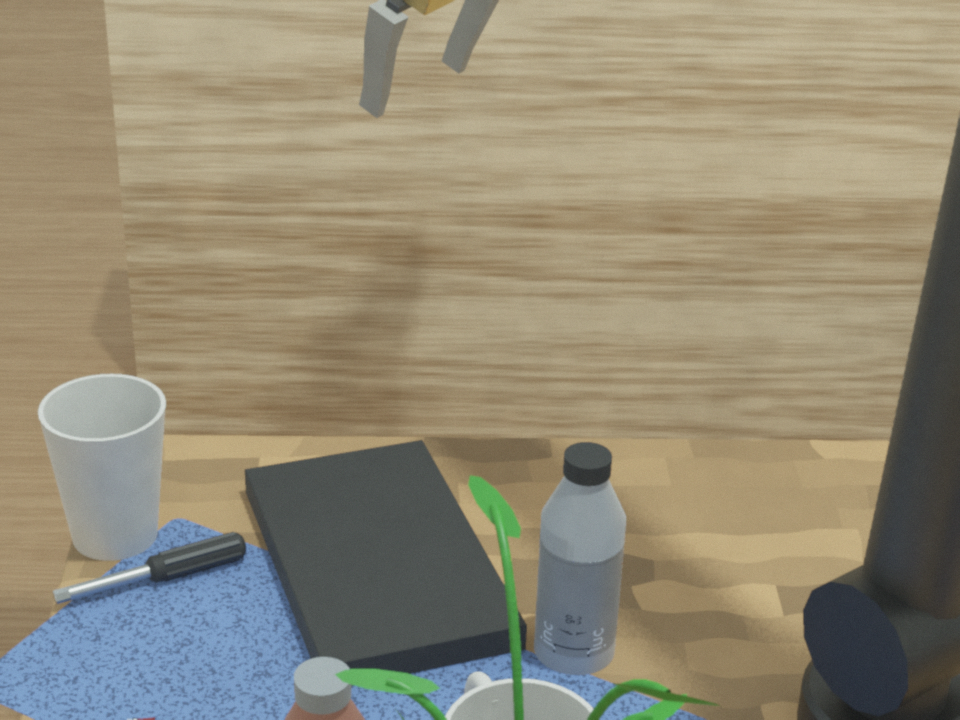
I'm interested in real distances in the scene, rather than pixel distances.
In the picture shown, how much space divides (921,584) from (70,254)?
90.77 inches

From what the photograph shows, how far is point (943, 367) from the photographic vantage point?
91.5 centimetres

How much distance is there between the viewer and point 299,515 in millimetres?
1231

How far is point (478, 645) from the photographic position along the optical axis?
1.130 meters

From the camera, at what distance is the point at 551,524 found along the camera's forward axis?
1.081 meters

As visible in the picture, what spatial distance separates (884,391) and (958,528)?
665mm

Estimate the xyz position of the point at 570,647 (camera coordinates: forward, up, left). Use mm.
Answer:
(1115, -186, -58)

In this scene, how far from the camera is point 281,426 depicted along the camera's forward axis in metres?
1.618

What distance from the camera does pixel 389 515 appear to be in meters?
1.234

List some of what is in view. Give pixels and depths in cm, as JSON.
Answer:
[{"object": "cup", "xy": [110, 468], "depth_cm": 116.7}, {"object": "box", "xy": [380, 560], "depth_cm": 118.9}]

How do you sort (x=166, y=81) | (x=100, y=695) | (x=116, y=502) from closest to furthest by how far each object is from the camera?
(x=100, y=695) → (x=116, y=502) → (x=166, y=81)

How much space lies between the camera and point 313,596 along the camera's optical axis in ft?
3.784

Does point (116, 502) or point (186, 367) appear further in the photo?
point (186, 367)

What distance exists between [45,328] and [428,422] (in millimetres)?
1381

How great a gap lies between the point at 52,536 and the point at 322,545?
124.3 cm

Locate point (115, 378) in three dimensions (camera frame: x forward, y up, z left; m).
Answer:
(1.221, -0.013, 0.258)

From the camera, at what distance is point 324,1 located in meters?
1.408

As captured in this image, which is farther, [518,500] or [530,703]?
[518,500]
